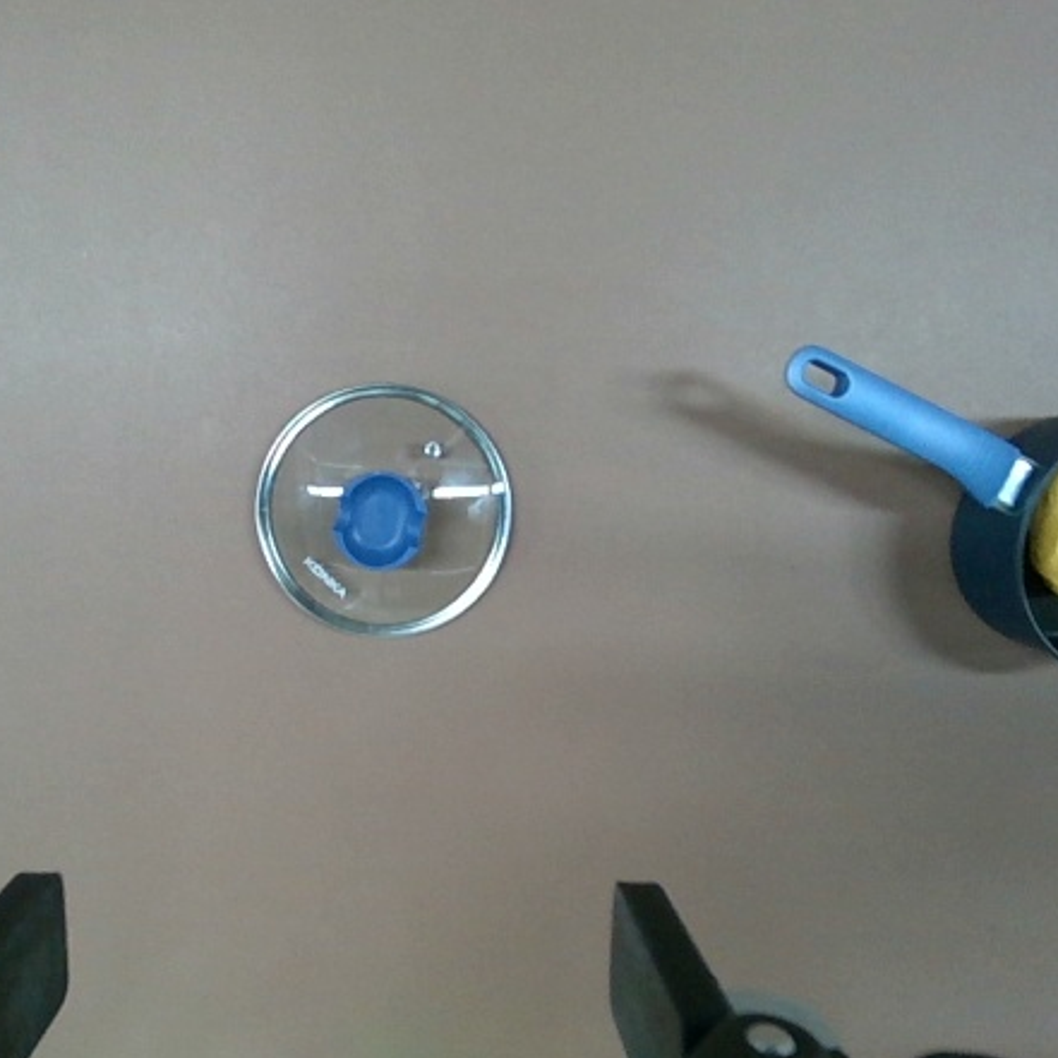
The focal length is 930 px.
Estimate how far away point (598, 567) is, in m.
0.644
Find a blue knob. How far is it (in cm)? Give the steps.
Location: (382, 512)
Edge pixels: (372, 568), (388, 473)
Span in the image = √((388 - 372)² + (568 - 473)²) = 96 px
True span ≈ 6.0 cm
Distance = focal length × true span / span in the image = 930 × 6.0 / 96 = 58.1 cm
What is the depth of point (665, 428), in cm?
62.7
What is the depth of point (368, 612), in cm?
65.0
